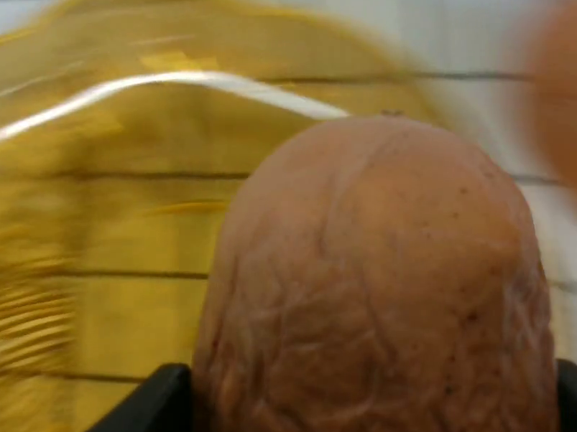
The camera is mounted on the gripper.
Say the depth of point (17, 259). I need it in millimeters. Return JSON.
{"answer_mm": 258}
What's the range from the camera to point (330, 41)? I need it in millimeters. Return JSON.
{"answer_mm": 256}
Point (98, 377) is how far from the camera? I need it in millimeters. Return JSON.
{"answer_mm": 245}
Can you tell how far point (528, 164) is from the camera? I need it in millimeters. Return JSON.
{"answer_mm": 237}
